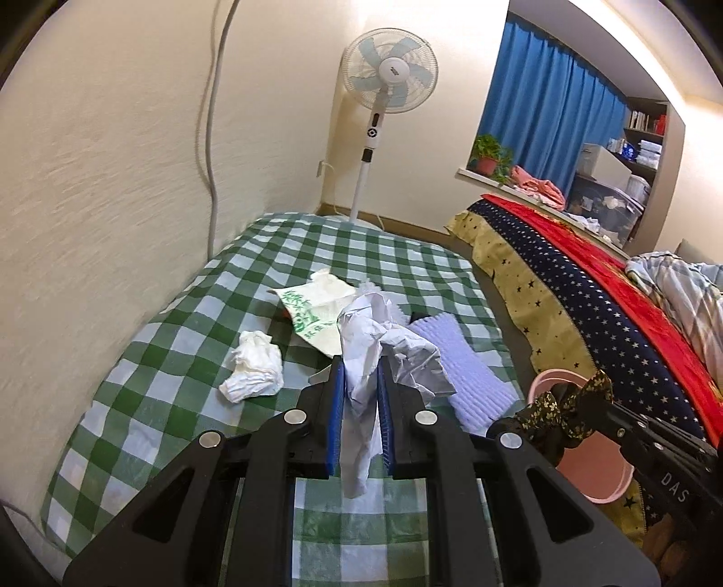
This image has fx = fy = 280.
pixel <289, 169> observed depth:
732 mm
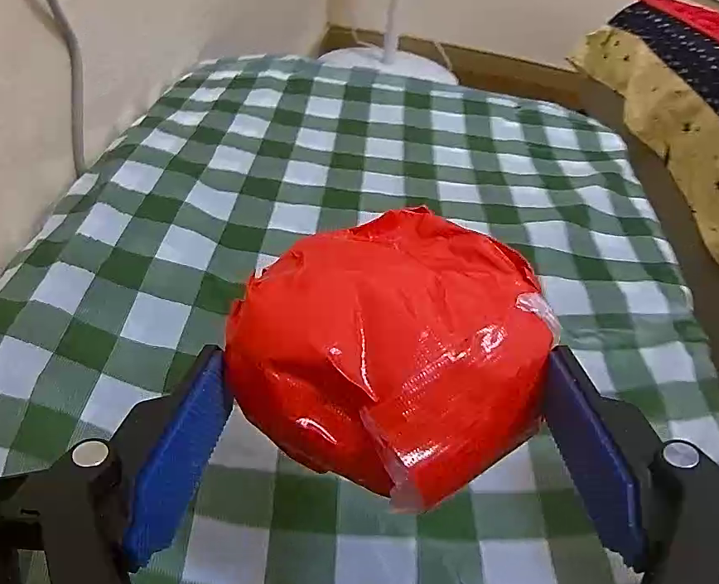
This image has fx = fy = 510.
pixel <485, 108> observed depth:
482 mm
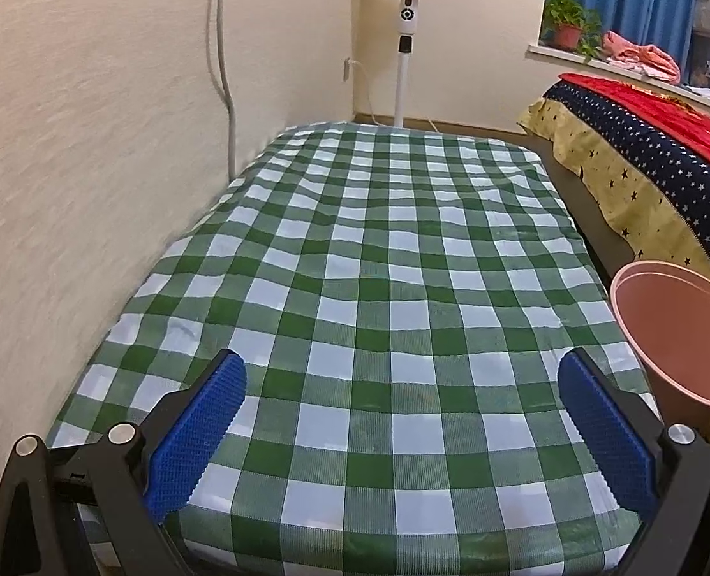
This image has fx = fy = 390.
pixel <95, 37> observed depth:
206 mm
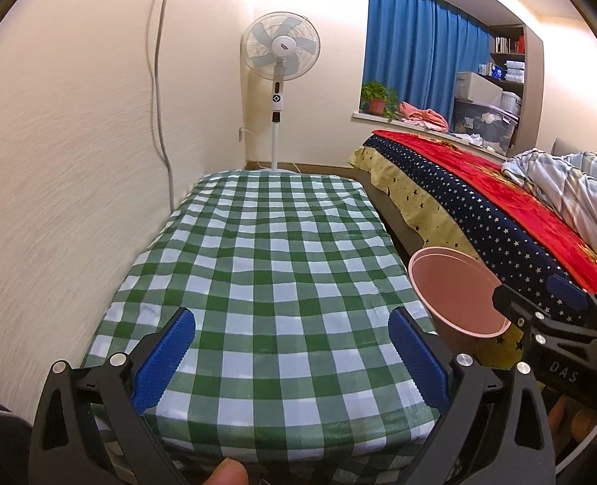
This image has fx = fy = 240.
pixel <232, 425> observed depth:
167 mm
